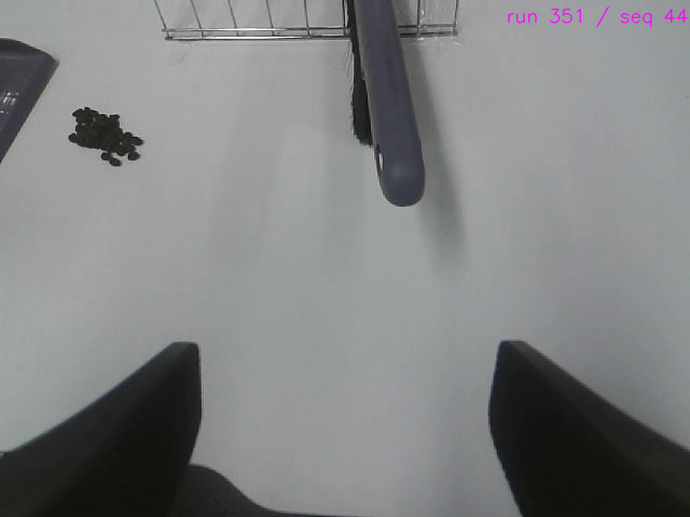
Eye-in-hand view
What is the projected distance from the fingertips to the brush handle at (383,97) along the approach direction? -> ~24.0 centimeters
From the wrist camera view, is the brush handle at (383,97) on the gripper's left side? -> No
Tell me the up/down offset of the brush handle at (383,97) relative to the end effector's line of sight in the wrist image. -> Up: 3.6 centimeters
